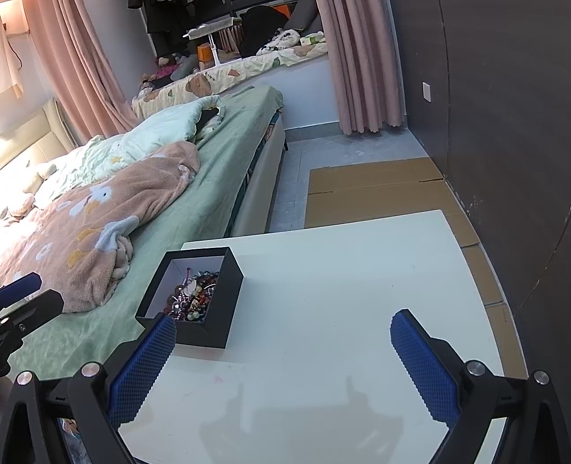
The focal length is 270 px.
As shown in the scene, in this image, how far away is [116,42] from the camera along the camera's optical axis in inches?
60.93

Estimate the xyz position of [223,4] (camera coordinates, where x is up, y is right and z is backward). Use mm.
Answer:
(2204, -589, -1896)

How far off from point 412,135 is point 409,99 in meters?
0.24

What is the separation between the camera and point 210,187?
0.66 meters

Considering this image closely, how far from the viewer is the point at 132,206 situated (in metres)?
0.56

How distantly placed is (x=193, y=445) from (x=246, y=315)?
0.585 ft

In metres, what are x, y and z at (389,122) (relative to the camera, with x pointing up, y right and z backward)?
(0.709, 0.673, -1.572)

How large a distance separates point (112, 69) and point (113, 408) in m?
2.39

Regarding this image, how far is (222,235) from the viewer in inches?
25.93

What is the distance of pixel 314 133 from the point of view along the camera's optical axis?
181.0cm

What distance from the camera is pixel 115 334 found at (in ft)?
1.14

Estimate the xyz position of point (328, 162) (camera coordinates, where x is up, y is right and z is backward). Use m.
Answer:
(0.398, 0.249, -1.520)

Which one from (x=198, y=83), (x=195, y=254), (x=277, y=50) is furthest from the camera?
(x=198, y=83)

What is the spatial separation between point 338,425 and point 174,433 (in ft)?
0.59

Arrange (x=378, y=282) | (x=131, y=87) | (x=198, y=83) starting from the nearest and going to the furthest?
(x=378, y=282) → (x=198, y=83) → (x=131, y=87)

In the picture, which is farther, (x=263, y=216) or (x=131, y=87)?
(x=131, y=87)

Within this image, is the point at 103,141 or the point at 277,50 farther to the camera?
the point at 277,50

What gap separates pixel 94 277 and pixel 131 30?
2.60 meters

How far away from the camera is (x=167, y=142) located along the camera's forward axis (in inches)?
33.71

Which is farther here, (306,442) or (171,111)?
(171,111)

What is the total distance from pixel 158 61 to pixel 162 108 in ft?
3.04

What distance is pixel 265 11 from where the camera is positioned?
162.0 centimetres

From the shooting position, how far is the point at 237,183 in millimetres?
807
